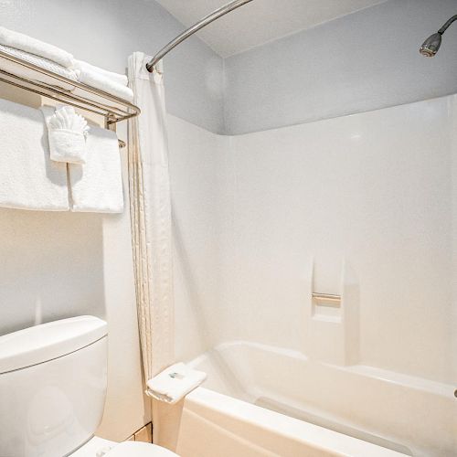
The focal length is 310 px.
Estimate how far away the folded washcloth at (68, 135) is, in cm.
101.3
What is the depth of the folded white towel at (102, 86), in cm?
110.5
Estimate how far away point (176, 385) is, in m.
1.432
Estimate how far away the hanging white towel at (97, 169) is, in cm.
116.3
